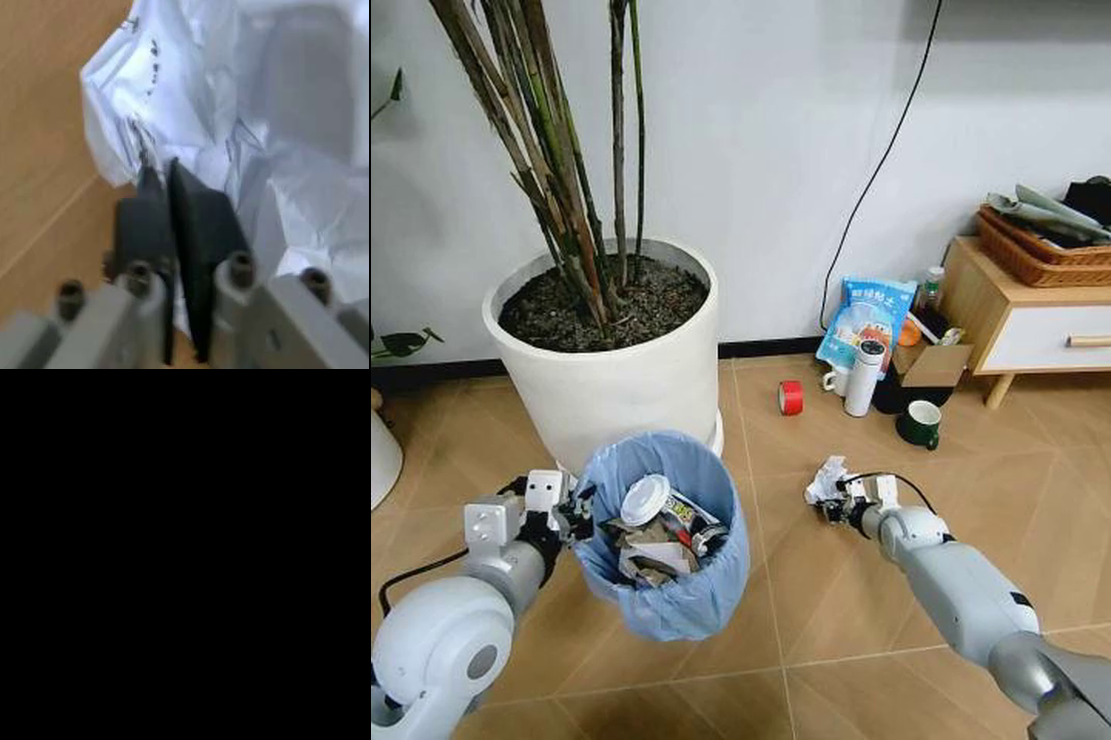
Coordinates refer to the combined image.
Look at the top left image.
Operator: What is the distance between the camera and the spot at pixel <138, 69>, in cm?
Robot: ~14 centimetres
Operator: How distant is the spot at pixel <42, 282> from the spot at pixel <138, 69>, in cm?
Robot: ~10 centimetres
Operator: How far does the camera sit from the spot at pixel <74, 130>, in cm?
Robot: ~18 centimetres
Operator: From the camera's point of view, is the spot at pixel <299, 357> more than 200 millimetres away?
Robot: no
